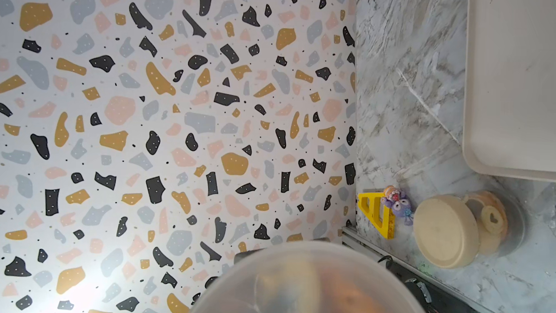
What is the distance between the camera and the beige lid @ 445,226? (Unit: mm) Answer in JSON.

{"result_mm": 328}

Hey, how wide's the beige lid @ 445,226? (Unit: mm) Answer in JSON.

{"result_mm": 77}

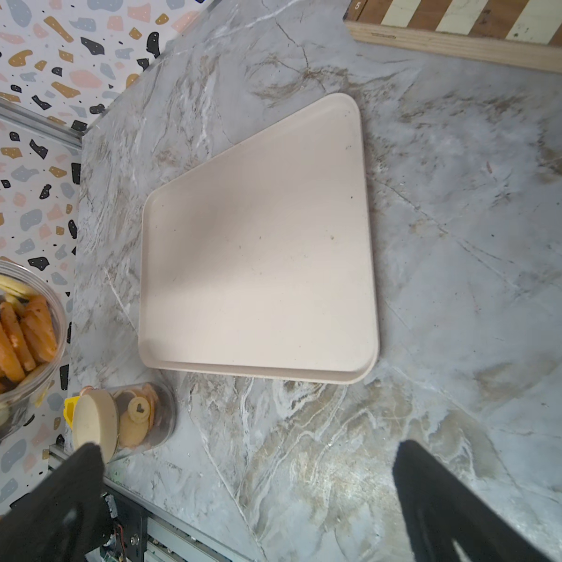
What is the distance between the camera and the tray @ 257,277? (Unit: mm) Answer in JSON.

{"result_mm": 368}

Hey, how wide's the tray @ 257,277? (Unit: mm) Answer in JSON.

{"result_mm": 271}

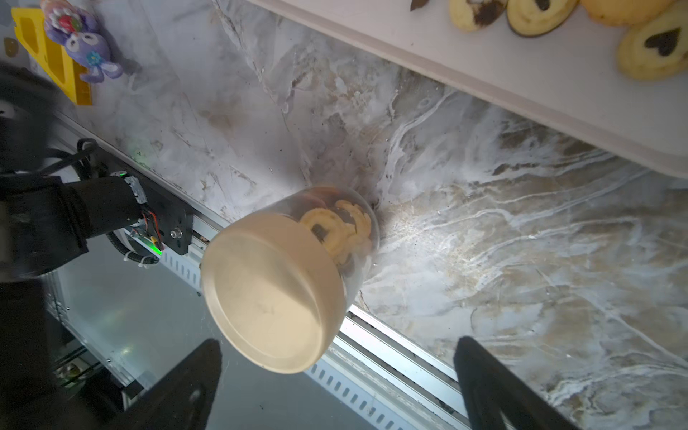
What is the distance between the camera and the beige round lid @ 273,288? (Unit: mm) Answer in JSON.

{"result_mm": 116}

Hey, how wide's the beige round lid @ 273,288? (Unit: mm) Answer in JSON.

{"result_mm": 73}

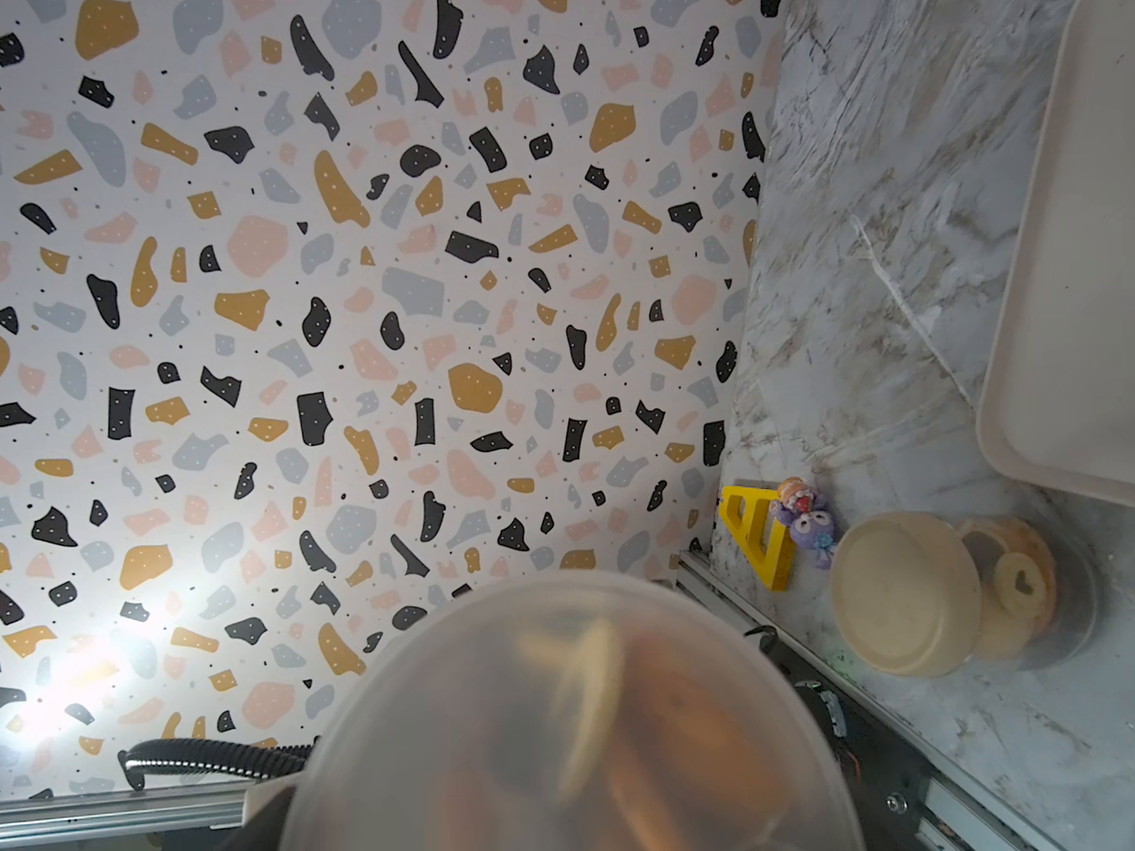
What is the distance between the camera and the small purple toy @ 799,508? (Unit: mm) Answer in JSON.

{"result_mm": 500}

